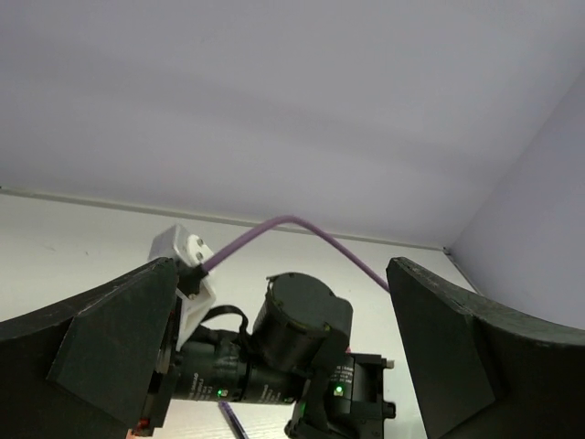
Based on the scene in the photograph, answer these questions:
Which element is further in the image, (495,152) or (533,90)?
(495,152)

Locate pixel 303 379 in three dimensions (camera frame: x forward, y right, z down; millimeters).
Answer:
(293, 6, 127)

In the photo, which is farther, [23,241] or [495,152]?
[495,152]

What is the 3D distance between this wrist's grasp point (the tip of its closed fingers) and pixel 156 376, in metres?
0.16

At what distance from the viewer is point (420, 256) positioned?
1.00m

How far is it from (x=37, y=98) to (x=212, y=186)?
0.34 meters

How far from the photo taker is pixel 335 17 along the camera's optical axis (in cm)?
64.2

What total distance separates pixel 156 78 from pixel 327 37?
1.047 ft

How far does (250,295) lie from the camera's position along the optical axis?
65.5 centimetres

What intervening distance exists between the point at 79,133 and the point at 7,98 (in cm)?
11.2

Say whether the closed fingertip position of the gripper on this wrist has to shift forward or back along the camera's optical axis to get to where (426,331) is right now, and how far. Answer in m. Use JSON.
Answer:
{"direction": "back", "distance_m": 0.041}

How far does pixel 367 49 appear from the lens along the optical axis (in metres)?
0.69

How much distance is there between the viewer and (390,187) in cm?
91.3

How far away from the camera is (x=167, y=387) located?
0.25 m

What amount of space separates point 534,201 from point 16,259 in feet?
3.62

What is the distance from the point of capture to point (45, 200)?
2.170ft

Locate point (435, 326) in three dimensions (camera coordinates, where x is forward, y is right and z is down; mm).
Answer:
(101, 40, 29)

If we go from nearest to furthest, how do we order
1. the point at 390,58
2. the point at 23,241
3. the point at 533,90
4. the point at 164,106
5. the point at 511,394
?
the point at 511,394, the point at 23,241, the point at 164,106, the point at 390,58, the point at 533,90

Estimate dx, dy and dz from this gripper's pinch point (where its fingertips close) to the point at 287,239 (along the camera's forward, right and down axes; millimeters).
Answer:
(687, -12, 17)

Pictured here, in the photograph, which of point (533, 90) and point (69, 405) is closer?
point (69, 405)

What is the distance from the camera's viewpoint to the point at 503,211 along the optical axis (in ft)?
3.21

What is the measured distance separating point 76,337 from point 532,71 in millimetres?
1011

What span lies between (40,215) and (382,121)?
0.70 metres

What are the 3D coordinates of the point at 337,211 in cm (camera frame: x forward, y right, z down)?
(91.8, 10.9, -3.3)

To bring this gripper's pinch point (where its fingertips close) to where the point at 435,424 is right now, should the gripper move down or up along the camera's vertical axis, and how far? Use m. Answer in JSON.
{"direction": "down", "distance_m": 0.042}

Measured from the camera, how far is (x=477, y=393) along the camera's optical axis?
7.8 centimetres

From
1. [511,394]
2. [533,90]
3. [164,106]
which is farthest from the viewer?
[533,90]
